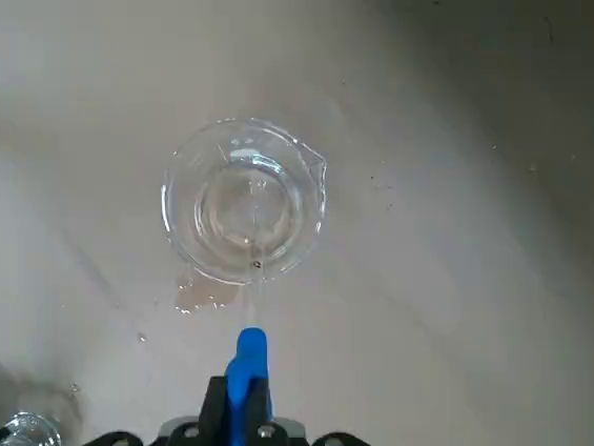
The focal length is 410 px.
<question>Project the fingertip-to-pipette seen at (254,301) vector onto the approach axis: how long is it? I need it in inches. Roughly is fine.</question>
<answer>8 in.</answer>
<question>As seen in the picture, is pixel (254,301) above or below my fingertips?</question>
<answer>Above.</answer>
